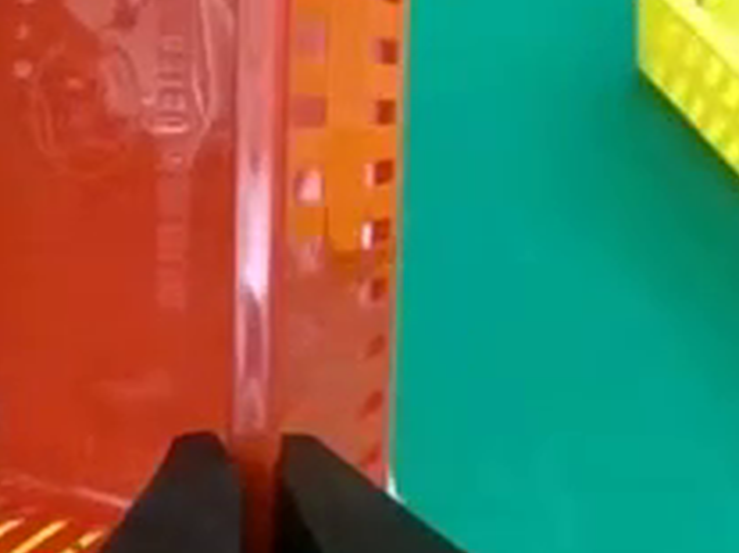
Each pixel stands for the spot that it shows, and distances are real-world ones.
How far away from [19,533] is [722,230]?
8.44 inches

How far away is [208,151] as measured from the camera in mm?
162

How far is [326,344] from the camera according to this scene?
113 millimetres

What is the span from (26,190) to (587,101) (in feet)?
0.644

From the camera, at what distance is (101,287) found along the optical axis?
6.72 inches

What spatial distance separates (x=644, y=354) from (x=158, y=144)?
18.0cm

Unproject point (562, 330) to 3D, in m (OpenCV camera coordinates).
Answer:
(0.047, 0.014, 0.312)

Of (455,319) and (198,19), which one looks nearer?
(198,19)

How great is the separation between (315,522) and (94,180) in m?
0.097

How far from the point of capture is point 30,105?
0.171m

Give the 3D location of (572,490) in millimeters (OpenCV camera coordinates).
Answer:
(48, 52, 299)

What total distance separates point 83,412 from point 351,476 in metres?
0.089

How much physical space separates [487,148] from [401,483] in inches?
3.72

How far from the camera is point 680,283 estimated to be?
0.317 meters

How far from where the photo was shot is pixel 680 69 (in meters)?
0.307

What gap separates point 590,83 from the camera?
334 mm

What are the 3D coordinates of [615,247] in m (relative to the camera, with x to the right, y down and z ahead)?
(0.061, -0.007, 0.319)

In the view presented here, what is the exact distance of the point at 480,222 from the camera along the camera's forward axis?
0.320 m

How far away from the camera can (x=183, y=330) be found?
0.167 metres
